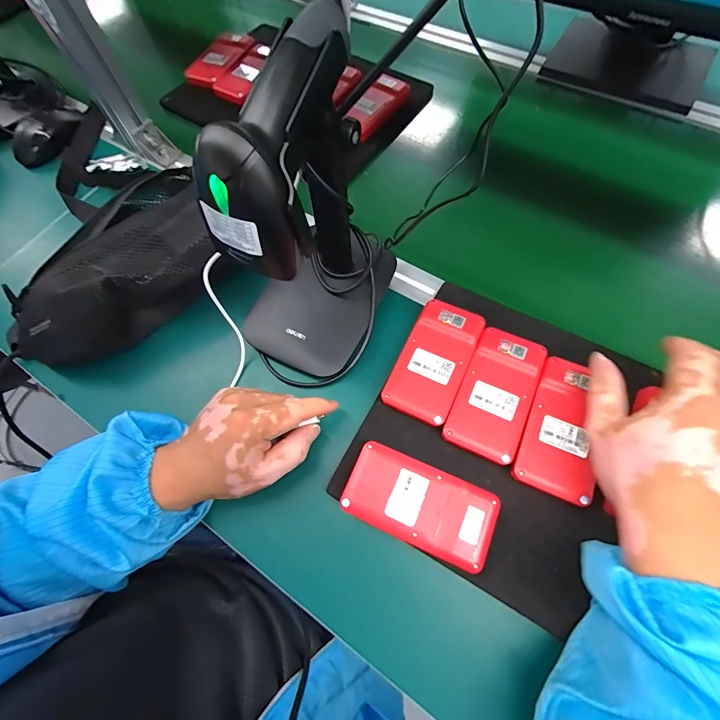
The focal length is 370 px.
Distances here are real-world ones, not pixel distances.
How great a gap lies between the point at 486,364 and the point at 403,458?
117 millimetres

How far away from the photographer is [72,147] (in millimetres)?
529

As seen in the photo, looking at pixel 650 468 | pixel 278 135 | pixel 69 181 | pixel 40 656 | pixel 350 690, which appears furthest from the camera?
pixel 69 181

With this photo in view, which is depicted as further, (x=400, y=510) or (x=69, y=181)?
(x=69, y=181)

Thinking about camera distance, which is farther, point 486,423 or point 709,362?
point 486,423

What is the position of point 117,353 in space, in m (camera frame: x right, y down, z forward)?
(-0.265, -0.007, 0.401)

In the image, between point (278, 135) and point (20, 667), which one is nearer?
point (278, 135)

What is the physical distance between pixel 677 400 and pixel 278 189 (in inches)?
11.06

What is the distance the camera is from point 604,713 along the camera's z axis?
215 millimetres

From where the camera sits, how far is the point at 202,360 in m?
0.39

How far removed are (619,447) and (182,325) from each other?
0.41m

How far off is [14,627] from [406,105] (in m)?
0.69

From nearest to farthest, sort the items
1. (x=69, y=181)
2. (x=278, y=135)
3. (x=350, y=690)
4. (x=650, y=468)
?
(x=278, y=135)
(x=650, y=468)
(x=350, y=690)
(x=69, y=181)

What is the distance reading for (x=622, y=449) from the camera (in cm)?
25.0

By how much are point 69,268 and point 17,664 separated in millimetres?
321

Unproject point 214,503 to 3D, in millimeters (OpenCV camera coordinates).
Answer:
(-132, 130, 330)

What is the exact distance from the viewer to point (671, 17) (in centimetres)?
47.6

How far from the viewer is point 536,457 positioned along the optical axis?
0.31 meters

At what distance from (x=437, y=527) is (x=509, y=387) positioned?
0.451ft

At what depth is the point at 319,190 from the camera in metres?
0.31

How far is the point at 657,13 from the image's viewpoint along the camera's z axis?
47.7 cm

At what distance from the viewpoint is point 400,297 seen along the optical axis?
40.0 centimetres

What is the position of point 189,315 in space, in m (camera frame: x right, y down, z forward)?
(-0.186, -0.049, 0.399)
